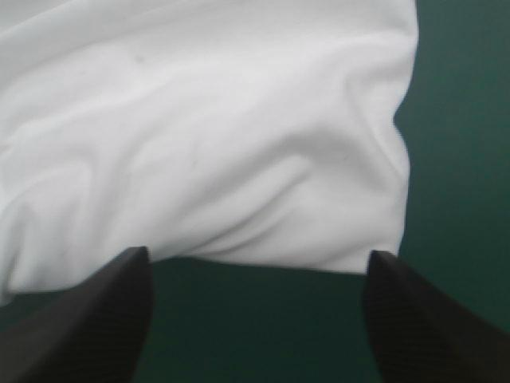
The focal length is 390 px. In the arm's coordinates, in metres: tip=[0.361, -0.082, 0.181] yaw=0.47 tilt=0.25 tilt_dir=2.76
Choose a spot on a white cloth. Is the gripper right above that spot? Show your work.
White cloth: at (186, 129)
Where the gripper would land: (281, 214)
Error right in the picture ≈ -0.047 m
Error up in the picture ≈ 0.040 m
Picture right, in the arm's axes = (cos(yaw), sin(yaw)) = (cos(0.47), sin(0.47)) = (0.892, 0.453)
Picture up, in the arm's axes = (-sin(yaw), cos(yaw)) = (-0.453, 0.892)
Move = error right * picture right + error up * picture up = -0.047 * (0.892, 0.453) + 0.040 * (-0.453, 0.892) = (-0.060, 0.014) m
New position = tip + move = (0.361, -0.082) + (-0.060, 0.014) = (0.301, -0.068) m
Length of the move = sqrt((-0.060)^2 + 0.014^2) = 0.062 m
Lined up (within 0.02 m)? 0.062 >= 0.02, so no
